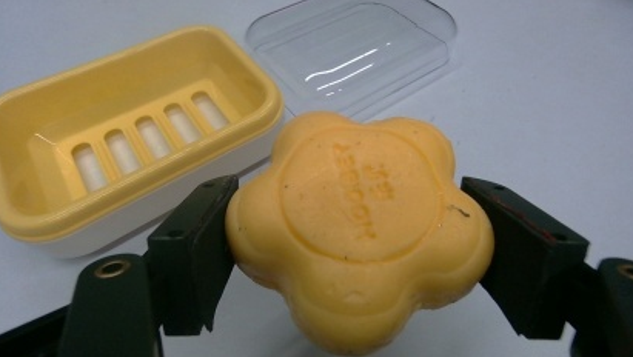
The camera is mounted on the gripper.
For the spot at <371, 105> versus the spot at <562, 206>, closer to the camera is the spot at <562, 206>.
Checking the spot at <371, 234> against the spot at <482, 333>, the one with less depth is the spot at <371, 234>.
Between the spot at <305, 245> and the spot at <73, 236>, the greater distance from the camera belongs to the spot at <73, 236>.
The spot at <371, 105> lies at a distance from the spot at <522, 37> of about 14.1 centimeters.
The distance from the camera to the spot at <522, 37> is 25.0 centimeters.
